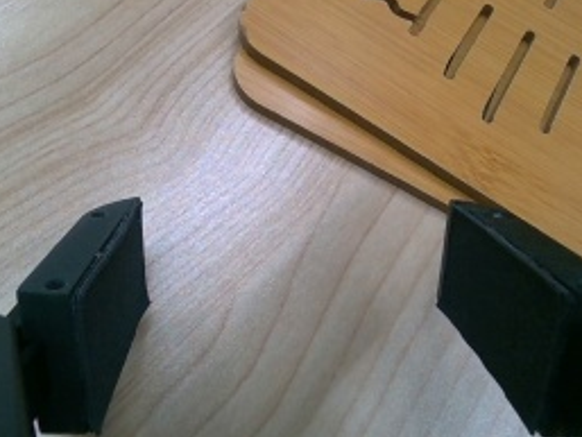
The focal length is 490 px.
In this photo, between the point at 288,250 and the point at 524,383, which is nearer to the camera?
the point at 524,383

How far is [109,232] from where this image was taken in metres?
0.075

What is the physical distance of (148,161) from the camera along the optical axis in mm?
120

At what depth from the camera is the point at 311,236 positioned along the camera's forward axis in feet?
0.399

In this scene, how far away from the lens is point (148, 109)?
4.92 inches

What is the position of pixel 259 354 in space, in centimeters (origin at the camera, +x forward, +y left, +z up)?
(10.9, 0.7, -3.0)

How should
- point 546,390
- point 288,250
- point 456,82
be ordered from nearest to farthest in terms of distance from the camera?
point 546,390 < point 288,250 < point 456,82

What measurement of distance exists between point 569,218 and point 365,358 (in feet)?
0.212

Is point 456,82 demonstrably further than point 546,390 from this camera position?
Yes

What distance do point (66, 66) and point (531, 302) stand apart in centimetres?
11.9

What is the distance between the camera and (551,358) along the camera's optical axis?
0.071m

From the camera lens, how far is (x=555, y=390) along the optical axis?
0.234 feet

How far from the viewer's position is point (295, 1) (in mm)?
139

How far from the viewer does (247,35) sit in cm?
13.1

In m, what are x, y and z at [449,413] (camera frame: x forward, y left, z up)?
(0.113, -0.035, -0.043)

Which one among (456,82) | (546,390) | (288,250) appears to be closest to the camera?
(546,390)

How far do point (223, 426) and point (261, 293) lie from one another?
0.029m

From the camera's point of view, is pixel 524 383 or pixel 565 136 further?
pixel 565 136

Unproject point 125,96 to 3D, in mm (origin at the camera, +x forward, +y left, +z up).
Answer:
(125, 43, 32)

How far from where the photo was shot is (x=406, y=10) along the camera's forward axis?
14.6 cm

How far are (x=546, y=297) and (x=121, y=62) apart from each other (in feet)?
0.370

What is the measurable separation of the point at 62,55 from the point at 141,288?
7.5 cm

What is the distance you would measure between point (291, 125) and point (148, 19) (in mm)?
52
